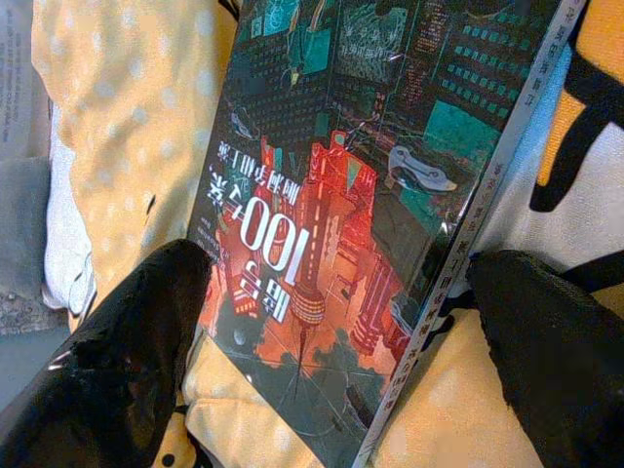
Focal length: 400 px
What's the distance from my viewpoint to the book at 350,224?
12.3 centimetres.

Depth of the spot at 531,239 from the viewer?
9.9 centimetres.

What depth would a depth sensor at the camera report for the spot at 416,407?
12.2 centimetres.

